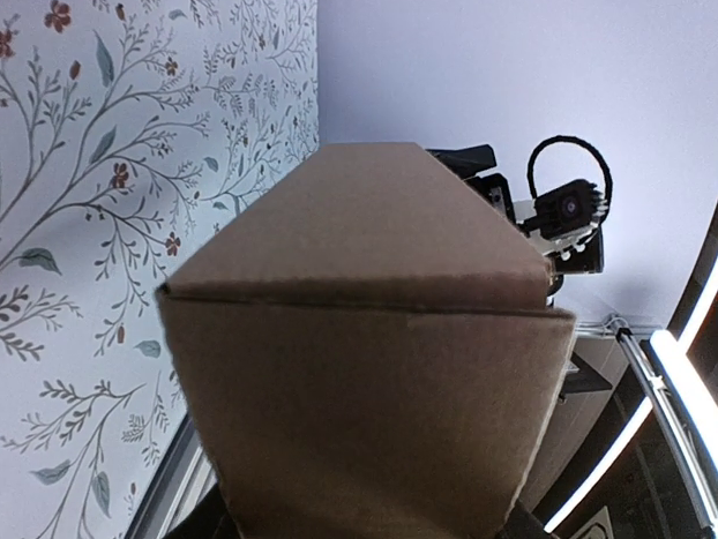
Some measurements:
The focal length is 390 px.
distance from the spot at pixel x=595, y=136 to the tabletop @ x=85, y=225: 814 mm
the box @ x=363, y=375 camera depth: 52 mm
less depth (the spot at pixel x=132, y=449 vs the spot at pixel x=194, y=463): the spot at pixel x=132, y=449
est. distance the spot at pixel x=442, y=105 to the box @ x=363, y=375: 710 mm
